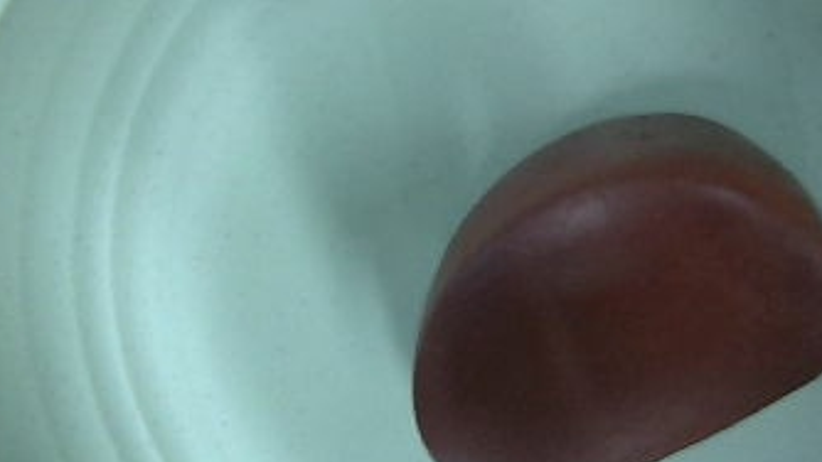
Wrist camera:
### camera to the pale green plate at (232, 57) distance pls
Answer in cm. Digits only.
18.3

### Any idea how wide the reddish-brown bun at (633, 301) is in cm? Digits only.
6.0

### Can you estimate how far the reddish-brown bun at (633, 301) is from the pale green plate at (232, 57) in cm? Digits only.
7.8

